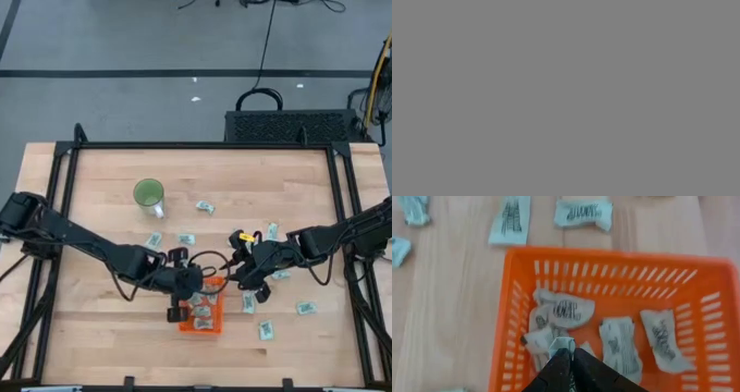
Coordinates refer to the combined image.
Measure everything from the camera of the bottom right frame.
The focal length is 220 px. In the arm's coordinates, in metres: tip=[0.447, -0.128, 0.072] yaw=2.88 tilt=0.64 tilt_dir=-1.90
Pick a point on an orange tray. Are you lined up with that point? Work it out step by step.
Orange tray: at (715, 284)
Going straight down, the gripper lands at: (558, 365)
Offset right in the image ≈ 0.106 m
Offset up in the image ≈ 0.049 m
Image right, in the arm's axes = (cos(yaw), sin(yaw)) = (cos(2.88), sin(2.88)) = (-0.966, 0.259)
Image up, in the arm's axes = (-sin(yaw), cos(yaw)) = (-0.259, -0.966)
Move = offset right × image right + offset up × image up = 0.106 × (-0.966, 0.259) + 0.049 × (-0.259, -0.966) = (-0.115, -0.020) m
New position = tip + move = (0.447, -0.128) + (-0.115, -0.020) = (0.332, -0.148) m
Length of the move = √((-0.115)² + (-0.020)²) = 0.117 m
Lined up (within 0.02 m)? 0.117 ≥ 0.02, so no
